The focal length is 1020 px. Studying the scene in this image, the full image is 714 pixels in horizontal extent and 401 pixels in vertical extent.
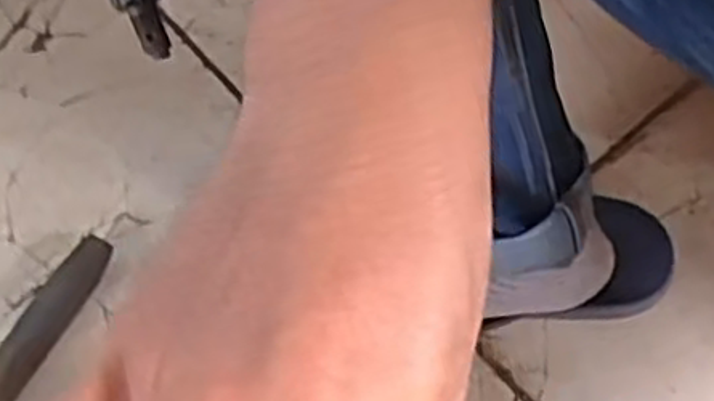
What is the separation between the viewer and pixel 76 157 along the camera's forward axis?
29.30 inches

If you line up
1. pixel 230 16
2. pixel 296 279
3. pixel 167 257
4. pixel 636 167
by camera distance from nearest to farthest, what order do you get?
1. pixel 296 279
2. pixel 167 257
3. pixel 636 167
4. pixel 230 16

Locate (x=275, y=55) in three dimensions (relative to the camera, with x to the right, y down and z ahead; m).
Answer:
(-0.017, -0.031, 0.222)

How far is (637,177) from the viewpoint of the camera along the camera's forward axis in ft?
2.34

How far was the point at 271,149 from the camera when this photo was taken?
0.711ft

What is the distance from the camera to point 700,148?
2.349 ft

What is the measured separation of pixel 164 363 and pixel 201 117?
1.827 ft

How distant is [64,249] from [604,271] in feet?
1.21

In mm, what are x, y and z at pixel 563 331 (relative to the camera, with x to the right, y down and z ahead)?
(138, 87, 669)

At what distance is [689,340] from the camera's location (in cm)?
66.6

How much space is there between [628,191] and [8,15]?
482 millimetres

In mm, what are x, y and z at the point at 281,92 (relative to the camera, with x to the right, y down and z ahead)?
(-16, -23, 219)

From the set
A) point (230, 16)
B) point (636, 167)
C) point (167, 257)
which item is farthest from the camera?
point (230, 16)

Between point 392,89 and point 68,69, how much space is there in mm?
612

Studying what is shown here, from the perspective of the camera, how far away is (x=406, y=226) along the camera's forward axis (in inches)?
8.19

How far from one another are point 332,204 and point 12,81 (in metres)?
0.63

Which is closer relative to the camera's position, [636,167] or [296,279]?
[296,279]

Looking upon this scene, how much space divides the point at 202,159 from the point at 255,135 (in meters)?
0.53

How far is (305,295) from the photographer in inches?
7.97

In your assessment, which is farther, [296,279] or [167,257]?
[167,257]

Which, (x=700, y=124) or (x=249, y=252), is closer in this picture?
(x=249, y=252)

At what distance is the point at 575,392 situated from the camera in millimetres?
655

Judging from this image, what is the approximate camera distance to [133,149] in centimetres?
74.5
